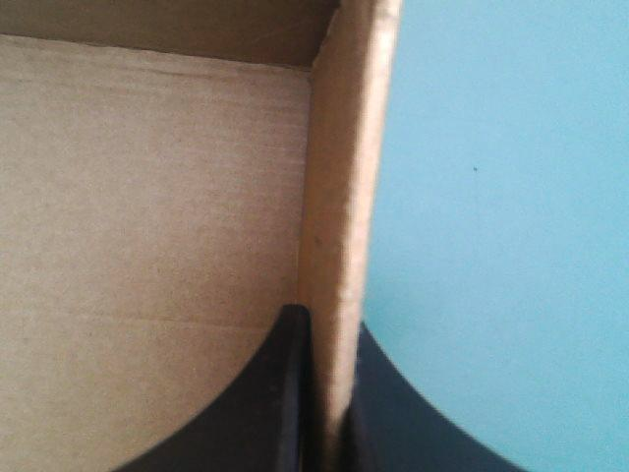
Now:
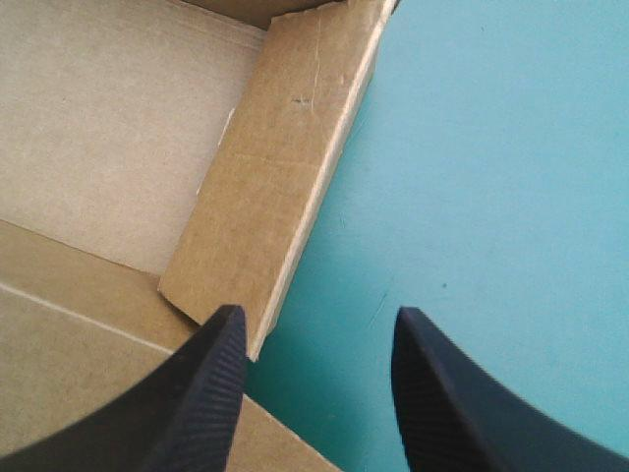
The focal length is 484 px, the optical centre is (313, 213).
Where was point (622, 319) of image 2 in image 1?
out of view
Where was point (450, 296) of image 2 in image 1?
out of view
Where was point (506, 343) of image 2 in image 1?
out of view
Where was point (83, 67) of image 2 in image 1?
out of view
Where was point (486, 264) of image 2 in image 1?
out of view
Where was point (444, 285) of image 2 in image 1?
out of view
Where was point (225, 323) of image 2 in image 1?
on the gripper
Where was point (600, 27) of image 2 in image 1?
out of view
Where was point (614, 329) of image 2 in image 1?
out of view
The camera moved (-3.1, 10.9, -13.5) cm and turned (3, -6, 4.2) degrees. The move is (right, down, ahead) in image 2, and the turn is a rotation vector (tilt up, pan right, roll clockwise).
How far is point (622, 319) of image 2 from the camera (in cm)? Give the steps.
Same point in image 1: out of view, so can't triangulate
Depth ≈ 30.1 cm
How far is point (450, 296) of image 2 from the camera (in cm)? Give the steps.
Same point in image 1: out of view, so can't triangulate
Depth ≈ 30.4 cm
